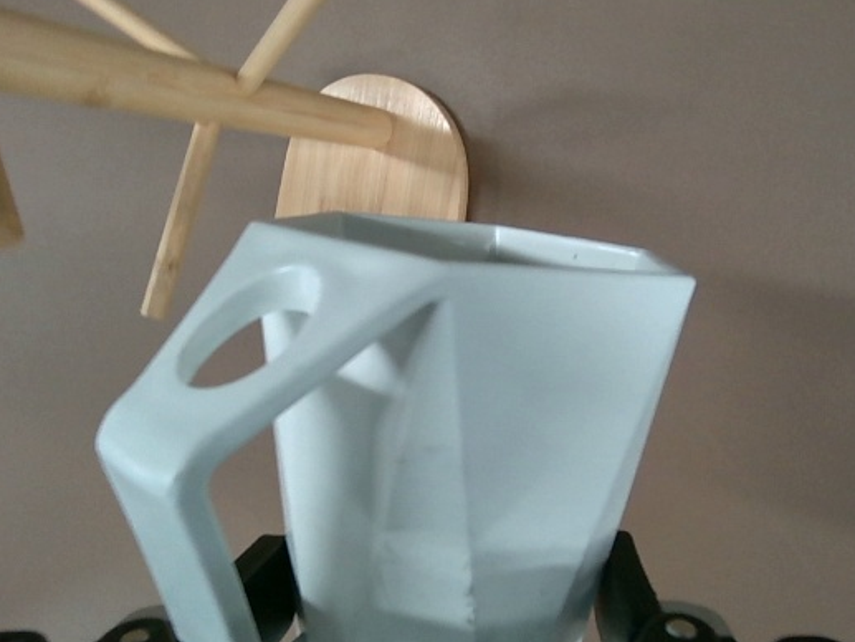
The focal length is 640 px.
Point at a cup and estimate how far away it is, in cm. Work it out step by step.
Location: (477, 479)
Opposite edges: (98, 454), (627, 497)
Size in pixels = sqrt((627 - 98)**2 + (497 - 454)**2) = 531 px
Actual size ~ 9.0 cm
Distance from the camera = focal length * actual size / size in pixels = 640 * 9.0 / 531 = 10.8 cm
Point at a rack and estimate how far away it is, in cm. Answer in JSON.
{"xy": [177, 88], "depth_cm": 24.0}
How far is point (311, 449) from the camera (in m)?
0.111
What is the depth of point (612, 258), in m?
0.135
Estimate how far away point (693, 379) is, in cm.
36.4
